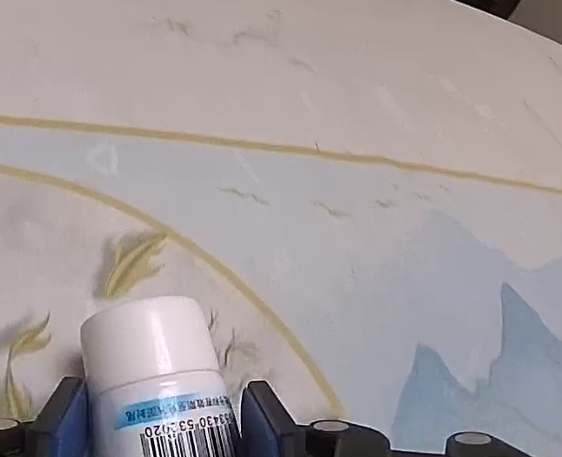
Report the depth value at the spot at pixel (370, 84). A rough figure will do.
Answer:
Estimated at 32 centimetres.
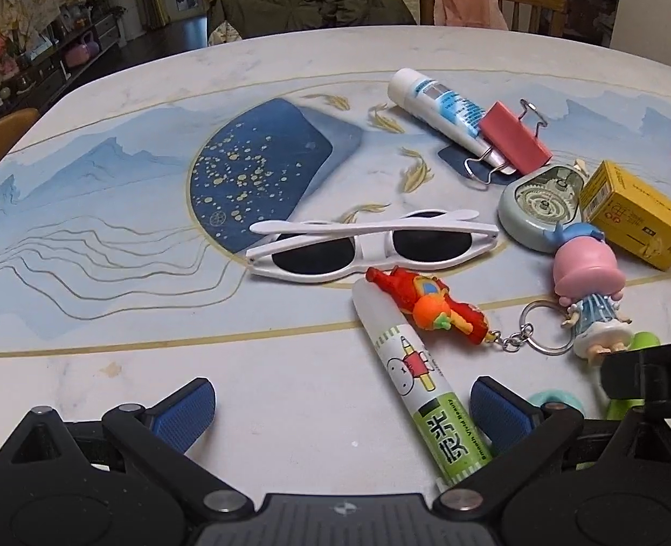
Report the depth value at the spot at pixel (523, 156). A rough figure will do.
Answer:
Estimated at 23 centimetres.
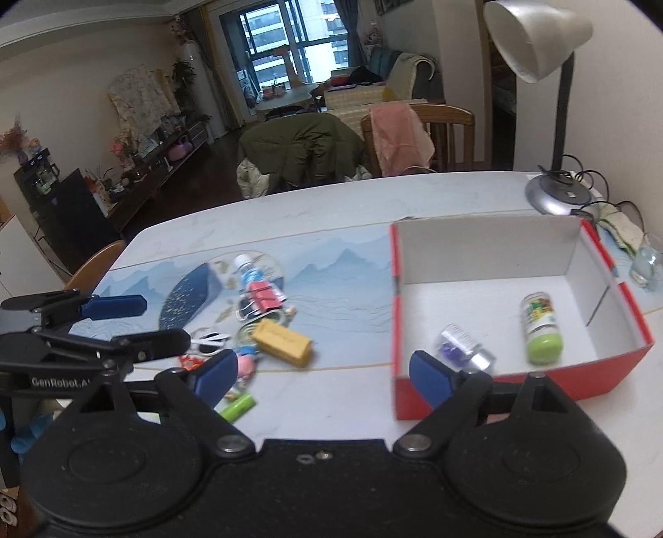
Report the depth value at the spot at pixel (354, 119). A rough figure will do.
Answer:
Estimated at 171 centimetres.
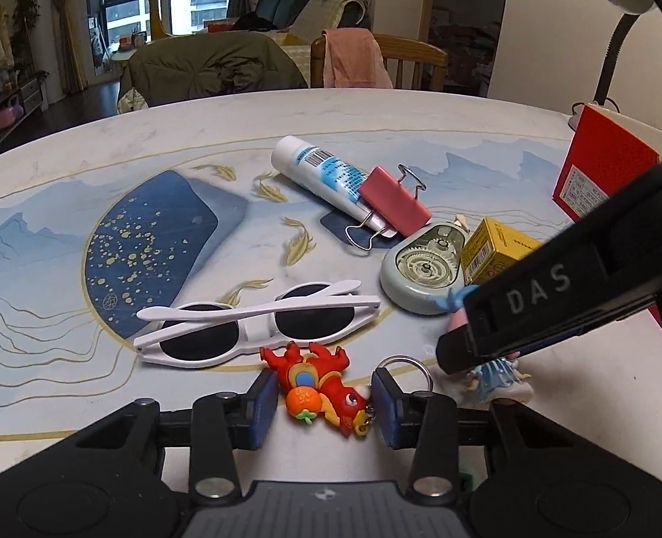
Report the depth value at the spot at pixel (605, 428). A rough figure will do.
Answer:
Estimated at 15 centimetres.
